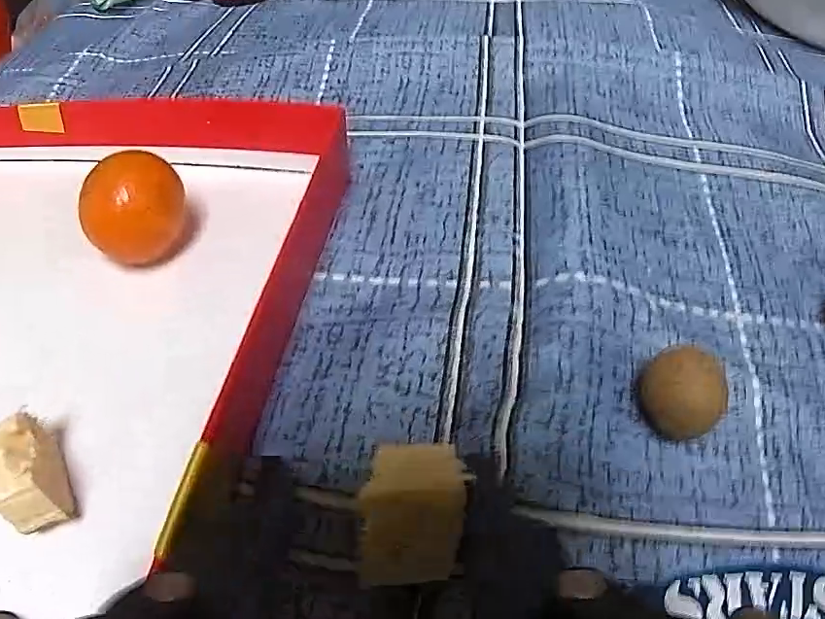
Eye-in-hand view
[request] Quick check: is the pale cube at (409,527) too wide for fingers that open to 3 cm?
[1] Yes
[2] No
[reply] [2]
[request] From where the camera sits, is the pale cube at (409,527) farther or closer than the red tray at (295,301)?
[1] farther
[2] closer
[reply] [2]
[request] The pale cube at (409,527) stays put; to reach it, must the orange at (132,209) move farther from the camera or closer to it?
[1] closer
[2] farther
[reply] [1]
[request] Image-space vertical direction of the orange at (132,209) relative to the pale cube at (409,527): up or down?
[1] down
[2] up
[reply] [2]
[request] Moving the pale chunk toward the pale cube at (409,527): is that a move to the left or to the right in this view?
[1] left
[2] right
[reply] [2]
